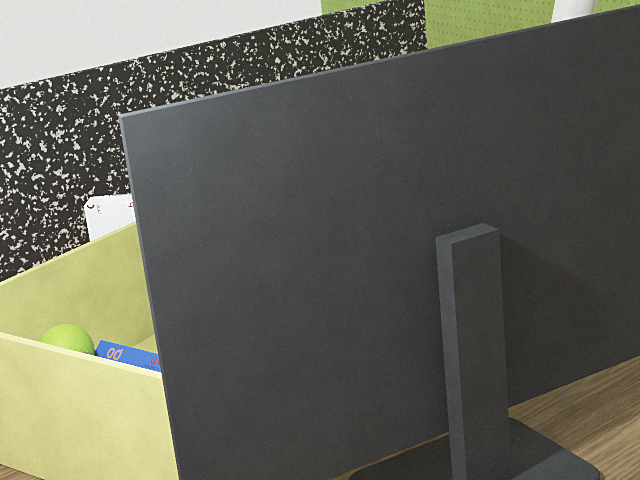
For this image, determine the depth of the spot at (62,144).
a. 814 centimetres
b. 194 centimetres
c. 94 centimetres
d. 397 centimetres
b
What's the range from the camera to the spot at (29,439)?
a. 195 centimetres
b. 123 centimetres
c. 310 centimetres
d. 493 centimetres
b
Is the spot at (560,433) more than 200 centimetres from where the picture was taken?
a. Yes
b. No
b
Is the spot at (136,300) at less than 240 centimetres from the camera?
a. Yes
b. No
a
Depth estimate for the spot at (115,187), please.
a. 202 centimetres
b. 375 centimetres
a
distance camera the spot at (68,418)
a. 117 centimetres
b. 399 centimetres
c. 63 centimetres
d. 216 centimetres
a
I'm wondering how far the spot at (29,439) is from the spot at (62,144).
a. 266 centimetres
b. 82 centimetres
c. 147 centimetres
b
